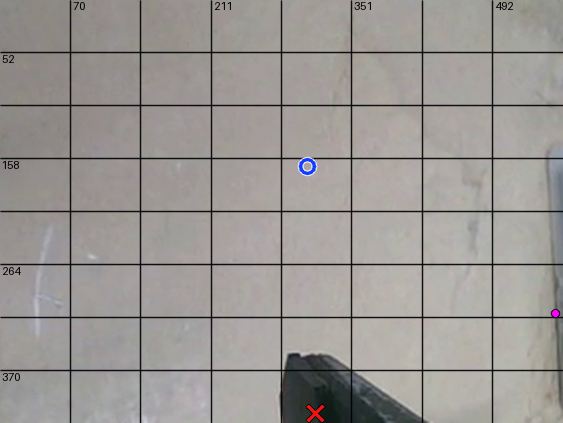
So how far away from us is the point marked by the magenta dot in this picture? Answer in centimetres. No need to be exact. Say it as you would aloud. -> Forty-three centimetres.
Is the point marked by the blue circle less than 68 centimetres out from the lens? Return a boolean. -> True
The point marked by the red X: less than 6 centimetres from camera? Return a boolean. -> False
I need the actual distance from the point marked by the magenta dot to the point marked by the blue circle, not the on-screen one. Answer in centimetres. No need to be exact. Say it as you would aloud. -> Sixteen centimetres.
